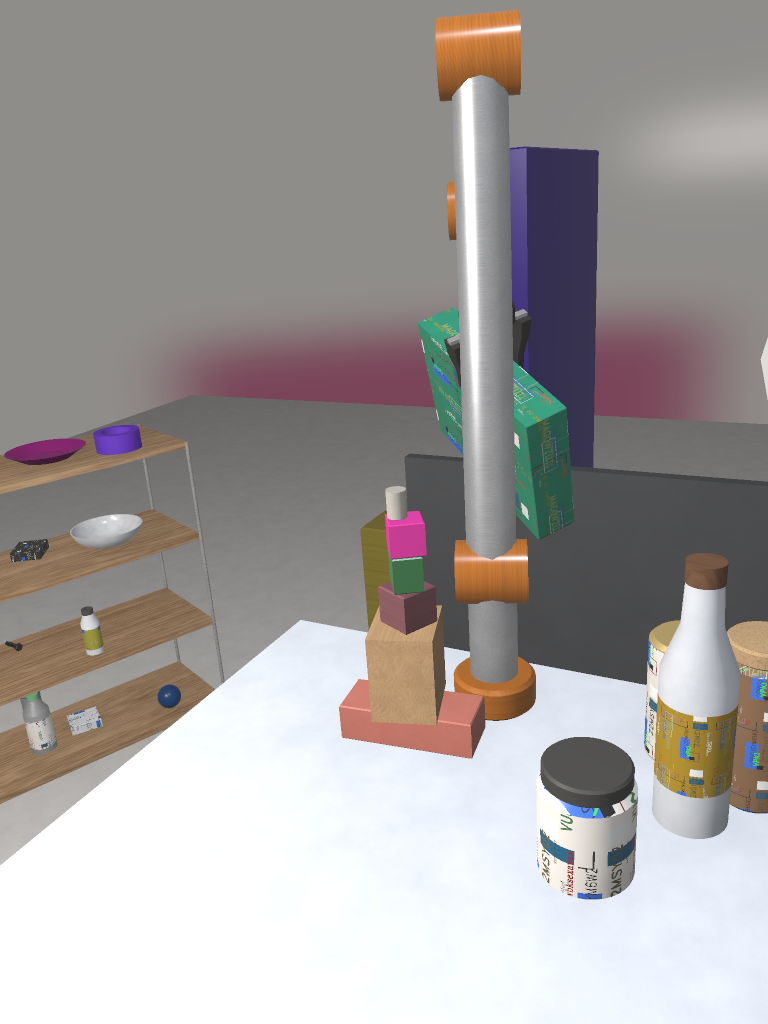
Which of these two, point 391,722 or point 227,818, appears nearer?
point 227,818

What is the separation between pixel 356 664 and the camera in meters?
0.980

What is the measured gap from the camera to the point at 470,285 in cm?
75.8

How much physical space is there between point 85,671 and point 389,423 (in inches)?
137.26

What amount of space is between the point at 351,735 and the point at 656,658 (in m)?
0.302

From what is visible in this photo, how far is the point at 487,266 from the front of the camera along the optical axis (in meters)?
0.749

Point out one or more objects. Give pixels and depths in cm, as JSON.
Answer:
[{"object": "jar", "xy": [586, 818], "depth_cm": 60.3}, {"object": "block", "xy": [406, 672], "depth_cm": 77.9}]

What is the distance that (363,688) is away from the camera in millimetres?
861

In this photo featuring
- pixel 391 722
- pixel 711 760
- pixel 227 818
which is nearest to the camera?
pixel 711 760

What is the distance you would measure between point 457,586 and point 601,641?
21.95 inches

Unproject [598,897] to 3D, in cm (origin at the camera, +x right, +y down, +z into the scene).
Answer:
(15.8, 28.3, 62.7)

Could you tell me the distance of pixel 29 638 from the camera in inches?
92.79

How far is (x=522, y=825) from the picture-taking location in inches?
28.12

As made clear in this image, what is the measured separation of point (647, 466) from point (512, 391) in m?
3.681

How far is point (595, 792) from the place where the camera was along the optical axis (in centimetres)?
59.9

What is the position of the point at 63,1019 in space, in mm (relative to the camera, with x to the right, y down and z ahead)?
(-214, 339, 570)

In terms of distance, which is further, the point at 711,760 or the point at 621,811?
the point at 711,760

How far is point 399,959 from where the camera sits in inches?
23.50
